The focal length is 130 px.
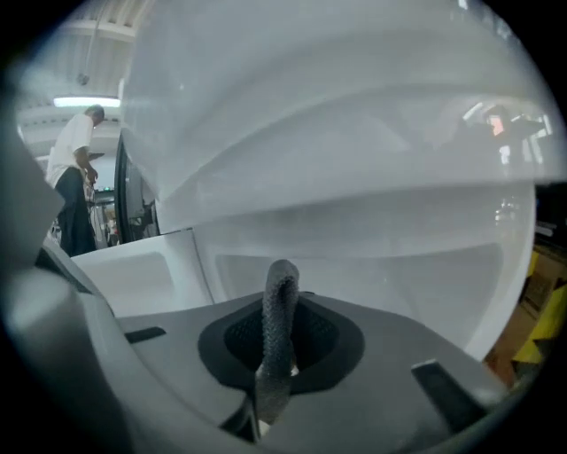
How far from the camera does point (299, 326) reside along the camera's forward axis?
3.23 inches

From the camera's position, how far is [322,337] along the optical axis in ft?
0.208

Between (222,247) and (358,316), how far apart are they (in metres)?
0.127

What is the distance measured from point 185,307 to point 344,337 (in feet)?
0.600

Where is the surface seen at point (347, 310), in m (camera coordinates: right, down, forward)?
(0.037, 0.050, 0.067)

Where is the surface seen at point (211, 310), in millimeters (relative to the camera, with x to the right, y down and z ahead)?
(-43, 49, 64)

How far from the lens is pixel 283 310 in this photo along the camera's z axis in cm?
8.4

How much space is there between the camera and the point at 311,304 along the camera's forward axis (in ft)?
0.256

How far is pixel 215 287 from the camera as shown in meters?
0.128

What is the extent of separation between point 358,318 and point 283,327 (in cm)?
5.1

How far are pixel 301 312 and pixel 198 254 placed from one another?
0.375ft

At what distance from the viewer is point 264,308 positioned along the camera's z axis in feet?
0.259

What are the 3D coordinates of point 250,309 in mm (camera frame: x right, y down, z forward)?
(-21, 50, 72)

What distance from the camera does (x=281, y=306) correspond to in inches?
3.30

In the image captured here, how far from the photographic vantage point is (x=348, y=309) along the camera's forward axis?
0.225ft

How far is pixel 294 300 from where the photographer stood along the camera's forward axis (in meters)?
0.085

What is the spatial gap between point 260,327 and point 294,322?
25 millimetres
